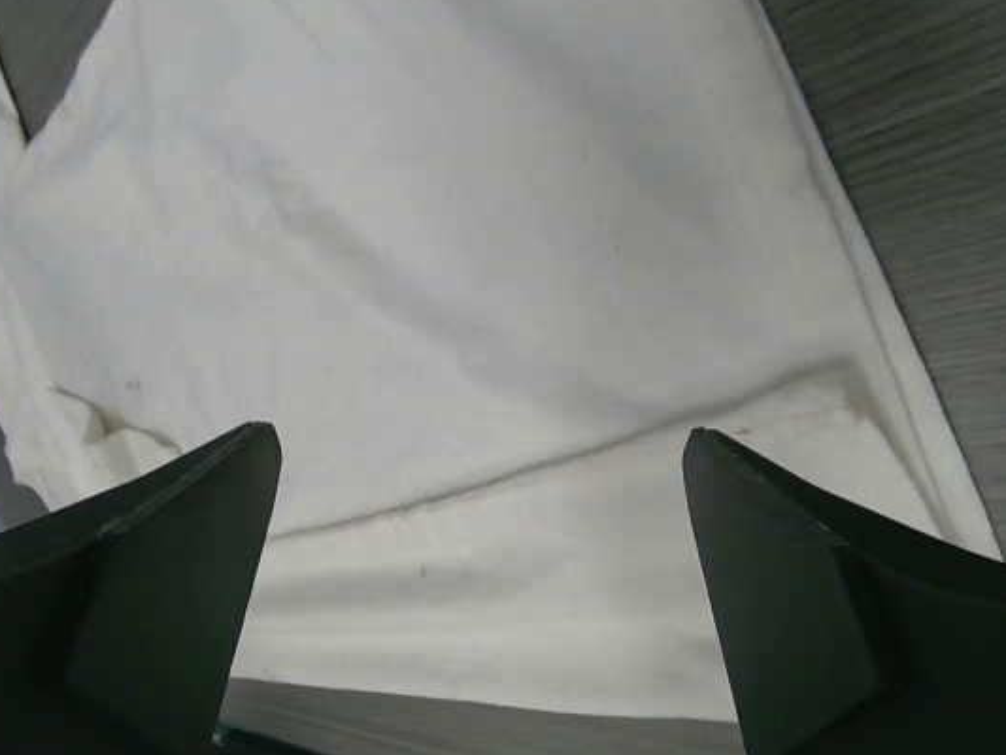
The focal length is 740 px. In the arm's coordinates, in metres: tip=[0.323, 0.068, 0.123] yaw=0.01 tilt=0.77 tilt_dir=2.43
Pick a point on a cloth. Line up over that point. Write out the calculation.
Cloth: pixel (446, 189)
Spot straight below the gripper: (684, 299)
Offset right in the picture ~ -0.092 m
Offset up in the picture ~ 0.024 m
Picture right, in the arm's axes = (cos(yaw), sin(yaw)) = (cos(0.01), sin(0.01)) = (1.000, 0.010)
Picture up, in the arm's axes = (-sin(yaw), cos(yaw)) = (-0.010, 1.000)
Move = offset right * picture right + offset up * picture up = -0.092 * (1.000, 0.010) + 0.024 * (-0.010, 1.000) = (-0.092, 0.023) m
Goal = tip + move = (0.323, 0.068) + (-0.092, 0.023) = (0.231, 0.091) m
Distance to move = sqrt((-0.092)**2 + 0.023**2) = 0.095 m
Lined up before the move (within 0.02 m)? 0.095 >= 0.02, so no
